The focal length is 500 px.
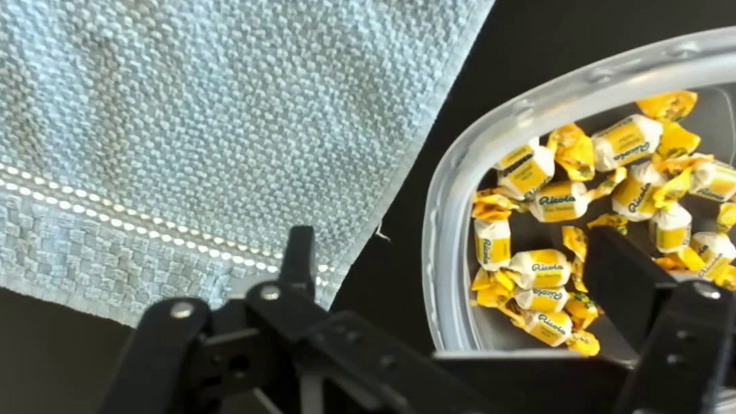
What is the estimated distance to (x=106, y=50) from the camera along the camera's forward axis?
0.191 metres

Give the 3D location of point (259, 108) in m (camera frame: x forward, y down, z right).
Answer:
(0.205, -0.041, -0.045)

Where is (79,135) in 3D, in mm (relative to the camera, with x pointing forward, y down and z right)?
(206, -30, -120)

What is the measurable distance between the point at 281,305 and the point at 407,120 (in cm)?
11.9

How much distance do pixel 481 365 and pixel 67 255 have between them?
21.3cm

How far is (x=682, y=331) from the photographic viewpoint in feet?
0.312

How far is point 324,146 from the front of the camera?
0.213 m

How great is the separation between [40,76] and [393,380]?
188mm

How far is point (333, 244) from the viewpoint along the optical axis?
0.777ft

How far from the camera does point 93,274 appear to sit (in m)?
0.238

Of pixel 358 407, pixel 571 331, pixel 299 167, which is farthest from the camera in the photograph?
pixel 571 331

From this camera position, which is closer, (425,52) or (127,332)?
(425,52)

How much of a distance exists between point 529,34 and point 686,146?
0.268ft

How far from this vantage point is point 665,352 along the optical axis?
89 millimetres

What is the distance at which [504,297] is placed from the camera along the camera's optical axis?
0.781 feet

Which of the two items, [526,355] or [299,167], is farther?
[299,167]

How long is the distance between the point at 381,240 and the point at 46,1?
0.544 ft

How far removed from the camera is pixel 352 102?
20.6 centimetres

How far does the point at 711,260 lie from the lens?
0.763ft

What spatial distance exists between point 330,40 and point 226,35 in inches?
1.56

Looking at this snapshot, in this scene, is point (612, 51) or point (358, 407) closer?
point (358, 407)

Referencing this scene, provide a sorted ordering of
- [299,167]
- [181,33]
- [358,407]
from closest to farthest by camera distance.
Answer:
[358,407]
[181,33]
[299,167]

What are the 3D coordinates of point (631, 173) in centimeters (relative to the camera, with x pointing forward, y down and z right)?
(21.7, -1.5, 11.3)
